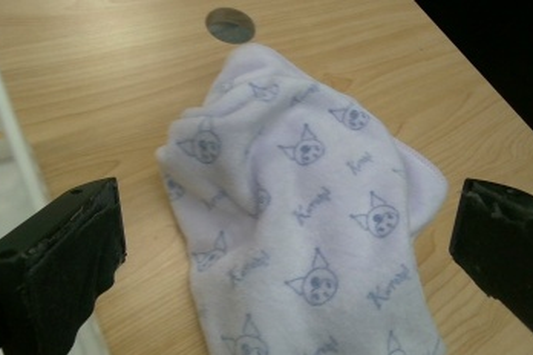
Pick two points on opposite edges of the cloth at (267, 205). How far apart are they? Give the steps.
Physical size ≈ 18.6 cm
Opposite edges: (172, 205), (440, 205)
Apparent size = 440 − 172 = 268 px
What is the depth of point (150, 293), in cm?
21.0
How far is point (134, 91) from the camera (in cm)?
27.0
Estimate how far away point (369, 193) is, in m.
0.20
